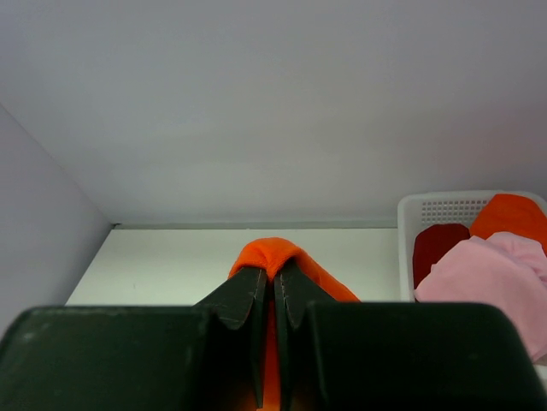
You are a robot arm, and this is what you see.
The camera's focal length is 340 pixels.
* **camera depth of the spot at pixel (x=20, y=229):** 32 inches.
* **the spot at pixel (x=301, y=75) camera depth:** 24 inches.
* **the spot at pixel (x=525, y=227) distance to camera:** 23 inches.
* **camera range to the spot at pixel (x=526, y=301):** 19 inches.
